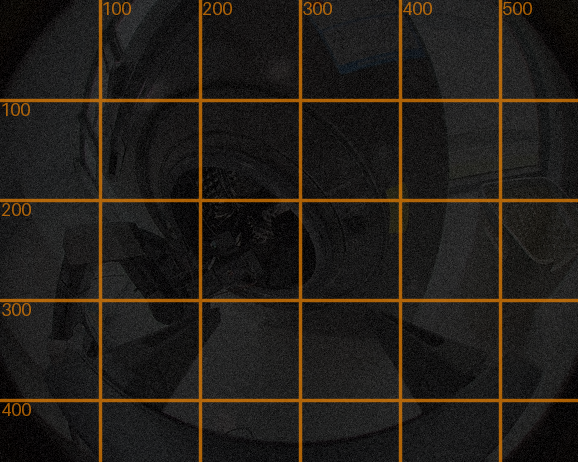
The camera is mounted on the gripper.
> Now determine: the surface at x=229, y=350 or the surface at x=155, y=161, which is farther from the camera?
The surface at x=229, y=350.
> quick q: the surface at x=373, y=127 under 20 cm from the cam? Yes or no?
Yes.
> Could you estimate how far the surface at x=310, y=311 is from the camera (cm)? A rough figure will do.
Approx. 34 cm.
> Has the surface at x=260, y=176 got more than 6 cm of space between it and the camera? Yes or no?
Yes.
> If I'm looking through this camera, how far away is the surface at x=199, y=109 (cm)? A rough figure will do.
Approx. 12 cm.
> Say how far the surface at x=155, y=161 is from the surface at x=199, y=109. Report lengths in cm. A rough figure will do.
Approx. 13 cm.
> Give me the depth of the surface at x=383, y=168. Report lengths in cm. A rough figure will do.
Approx. 11 cm.
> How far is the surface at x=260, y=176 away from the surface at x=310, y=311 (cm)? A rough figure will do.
Approx. 32 cm.
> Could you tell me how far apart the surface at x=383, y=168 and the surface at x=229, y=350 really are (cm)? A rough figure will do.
Approx. 82 cm.
